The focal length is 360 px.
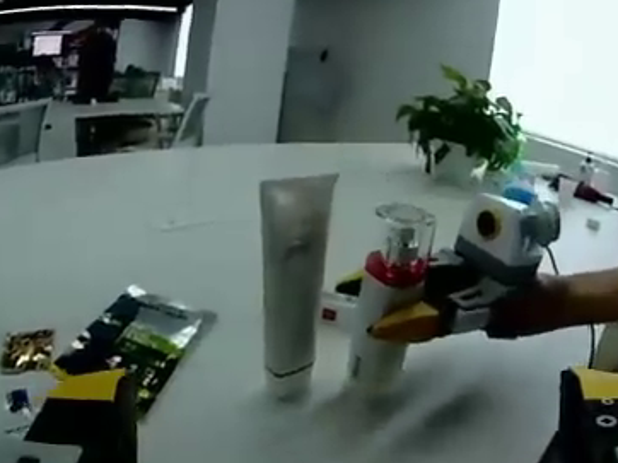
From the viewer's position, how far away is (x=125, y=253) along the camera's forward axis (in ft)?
1.548

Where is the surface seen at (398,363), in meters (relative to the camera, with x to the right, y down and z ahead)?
(0.071, 0.109, 0.278)

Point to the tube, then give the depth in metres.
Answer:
(292, 281), 0.240 metres

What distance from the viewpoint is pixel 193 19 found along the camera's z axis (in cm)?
288.0

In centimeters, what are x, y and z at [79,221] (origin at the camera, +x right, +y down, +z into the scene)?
(-40.6, -1.2, 54.3)

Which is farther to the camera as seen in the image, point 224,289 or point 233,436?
point 224,289

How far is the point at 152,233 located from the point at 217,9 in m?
2.721

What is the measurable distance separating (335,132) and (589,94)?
2.423 metres

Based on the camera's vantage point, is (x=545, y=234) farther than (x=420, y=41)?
No

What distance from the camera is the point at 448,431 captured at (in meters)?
0.253

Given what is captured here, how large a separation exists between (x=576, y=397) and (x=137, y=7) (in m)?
6.412

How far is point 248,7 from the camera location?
2631mm

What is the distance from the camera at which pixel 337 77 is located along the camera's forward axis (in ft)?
11.154

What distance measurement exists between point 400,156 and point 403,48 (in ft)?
6.310

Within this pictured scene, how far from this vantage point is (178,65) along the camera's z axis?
5503 millimetres

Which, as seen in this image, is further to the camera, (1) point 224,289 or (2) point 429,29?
(2) point 429,29

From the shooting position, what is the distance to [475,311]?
0.247 meters

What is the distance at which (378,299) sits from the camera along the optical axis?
250 millimetres
